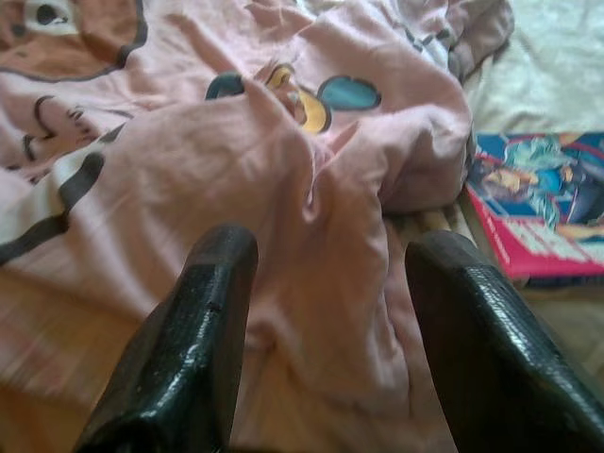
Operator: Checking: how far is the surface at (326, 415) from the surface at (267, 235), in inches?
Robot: 4.3
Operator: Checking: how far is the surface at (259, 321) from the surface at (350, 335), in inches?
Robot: 2.0
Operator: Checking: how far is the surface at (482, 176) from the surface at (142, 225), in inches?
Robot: 10.3
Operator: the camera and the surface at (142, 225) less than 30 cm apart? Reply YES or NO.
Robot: YES
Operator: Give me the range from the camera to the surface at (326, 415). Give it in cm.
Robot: 21.3
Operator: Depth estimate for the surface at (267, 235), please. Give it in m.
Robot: 0.205
